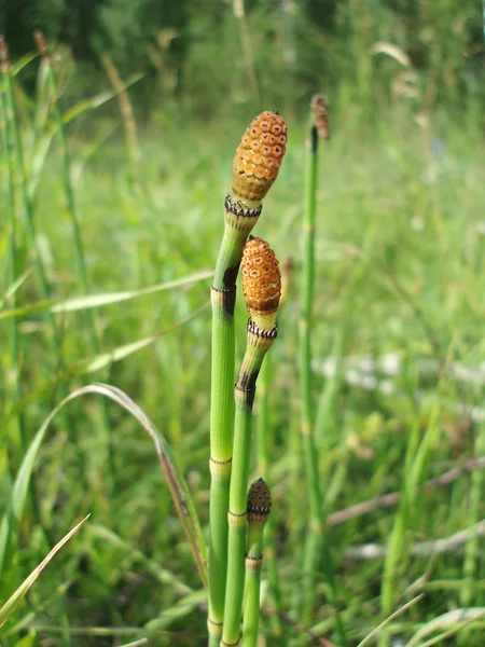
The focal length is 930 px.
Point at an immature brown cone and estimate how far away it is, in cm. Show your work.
Position in the image: (261, 283)
Endpoints: (257, 238), (265, 329)
Span in pixels = √((265 − 257)² + (329 − 238)²) = 91 px
Real span ≈ 2.2 cm
Distance from the camera = focal length × real span / span in pixels = 930 × 2.2 / 91 = 22.5 cm
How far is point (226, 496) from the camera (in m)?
0.260
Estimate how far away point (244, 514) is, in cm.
25.8
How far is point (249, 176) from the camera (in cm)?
22.1
